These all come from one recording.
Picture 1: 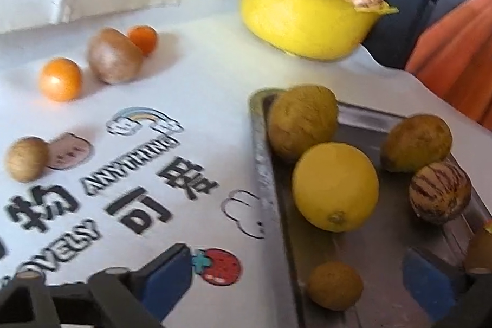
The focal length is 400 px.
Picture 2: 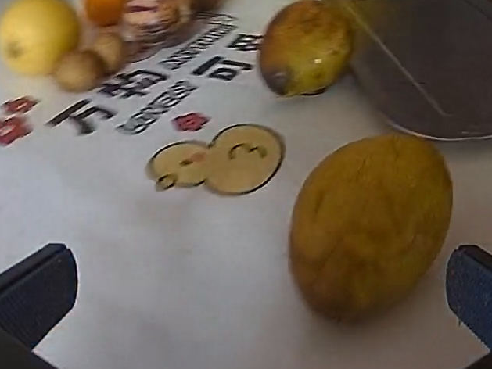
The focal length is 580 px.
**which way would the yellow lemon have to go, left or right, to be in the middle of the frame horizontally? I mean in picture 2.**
right

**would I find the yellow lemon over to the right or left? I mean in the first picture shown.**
right

